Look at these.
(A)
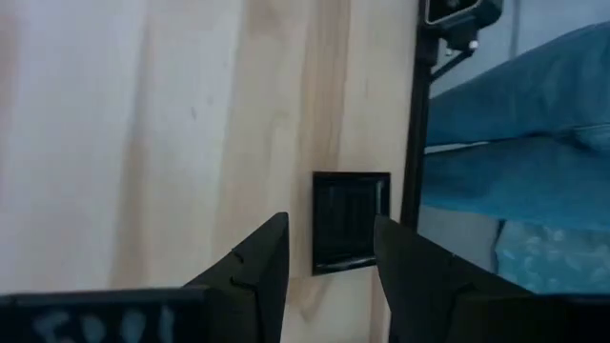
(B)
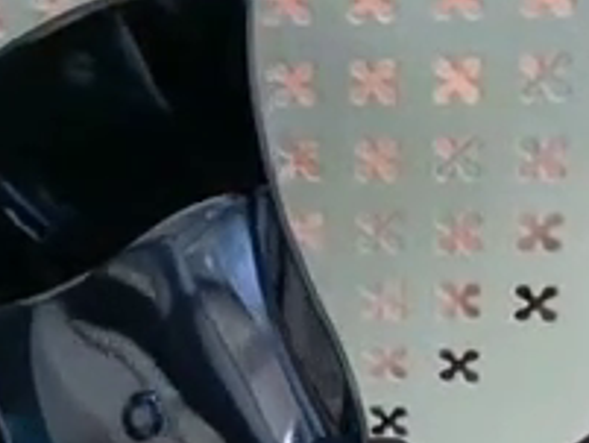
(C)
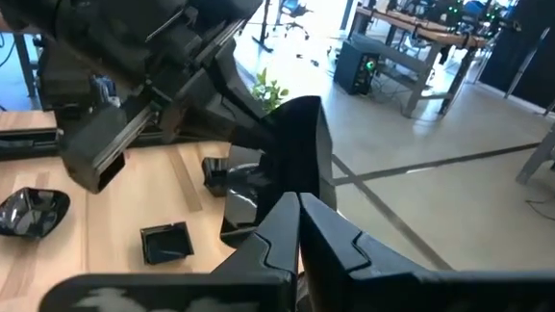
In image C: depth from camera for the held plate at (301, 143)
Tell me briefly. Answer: Roughly 8.1 in from the viewpoint.
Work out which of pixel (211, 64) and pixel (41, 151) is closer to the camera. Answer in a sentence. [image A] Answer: The closer one is pixel (41, 151).
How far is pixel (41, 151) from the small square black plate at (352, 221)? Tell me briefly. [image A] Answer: About 6.4 in, straight-line.
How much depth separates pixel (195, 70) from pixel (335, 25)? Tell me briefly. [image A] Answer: By about 1.7 in.
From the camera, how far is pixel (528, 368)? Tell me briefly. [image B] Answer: Depth: 5.8 in.
